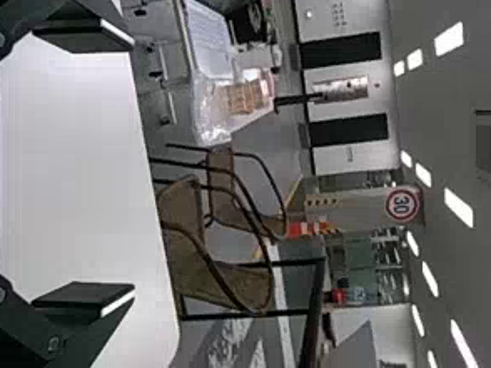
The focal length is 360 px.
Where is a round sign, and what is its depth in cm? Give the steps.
Position in the image: (403, 201)
Edges: (386, 204), (420, 204)
Size in the image = 420 - 386 = 34 px
Actual size: about 44.4 cm
Distance from the camera = focal length * actual size / size in the image = 360 * 44.4 / 34 = 470.1 cm
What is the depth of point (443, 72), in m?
5.517
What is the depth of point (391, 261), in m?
11.219
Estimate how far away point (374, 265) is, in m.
11.293
